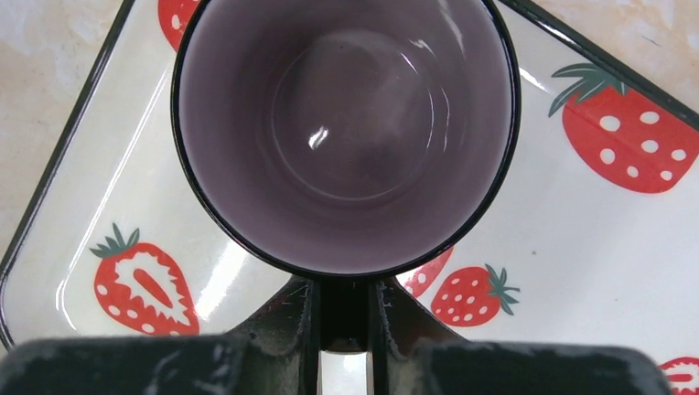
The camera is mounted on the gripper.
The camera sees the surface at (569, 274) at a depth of 0.195 meters.
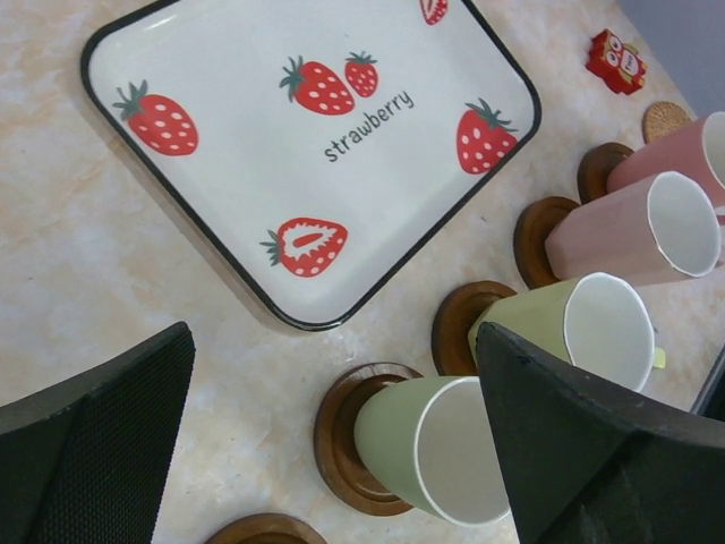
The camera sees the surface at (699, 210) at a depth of 0.400 meters.
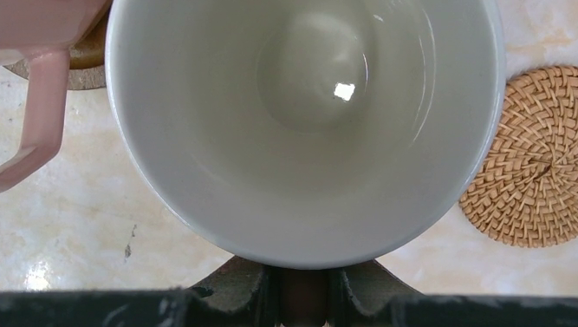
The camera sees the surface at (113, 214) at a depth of 0.217 meters.
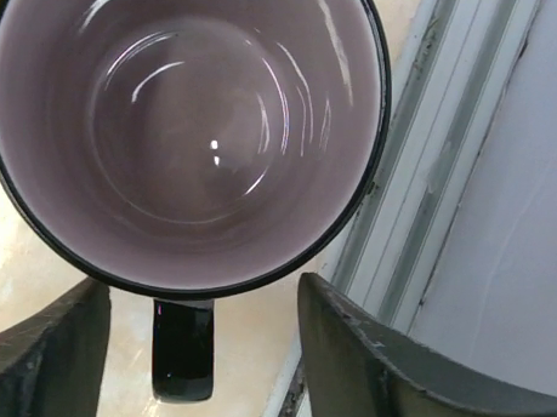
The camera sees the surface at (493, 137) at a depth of 0.229 meters.
